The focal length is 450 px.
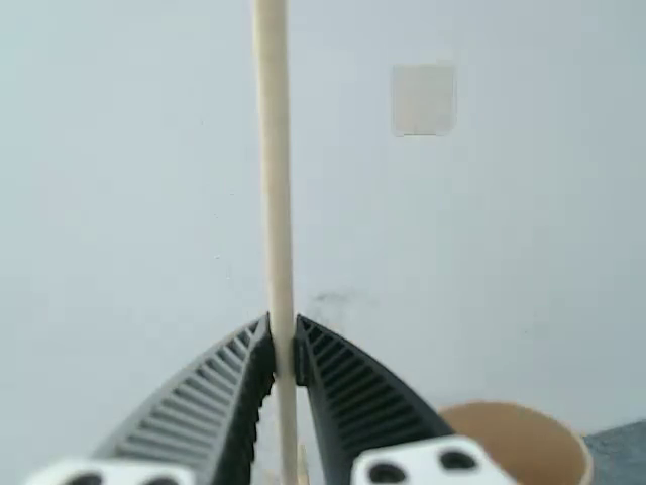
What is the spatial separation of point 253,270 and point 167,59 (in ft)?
0.617

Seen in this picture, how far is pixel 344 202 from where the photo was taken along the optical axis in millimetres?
405

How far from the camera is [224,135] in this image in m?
0.381

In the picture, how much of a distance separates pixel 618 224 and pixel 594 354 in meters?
0.140

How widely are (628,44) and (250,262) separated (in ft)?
1.280

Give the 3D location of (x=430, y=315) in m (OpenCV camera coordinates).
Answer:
(0.106, 0.068, 0.447)

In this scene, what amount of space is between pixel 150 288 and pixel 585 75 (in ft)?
1.420

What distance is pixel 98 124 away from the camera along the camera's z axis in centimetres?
37.0

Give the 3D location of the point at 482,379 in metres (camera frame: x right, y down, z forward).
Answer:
(0.166, 0.138, 0.474)

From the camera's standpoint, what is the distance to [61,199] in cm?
38.2

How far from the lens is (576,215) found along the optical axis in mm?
439

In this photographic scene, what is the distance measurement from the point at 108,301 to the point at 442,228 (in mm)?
309

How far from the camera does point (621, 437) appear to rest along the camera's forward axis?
42.9 centimetres

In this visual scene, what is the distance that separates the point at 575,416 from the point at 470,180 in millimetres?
294

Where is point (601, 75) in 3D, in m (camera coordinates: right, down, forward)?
(0.251, -0.154, 0.411)

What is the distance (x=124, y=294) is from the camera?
40.5 cm

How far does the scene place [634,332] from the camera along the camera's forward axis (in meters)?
0.482

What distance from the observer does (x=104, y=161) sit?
1.237 ft
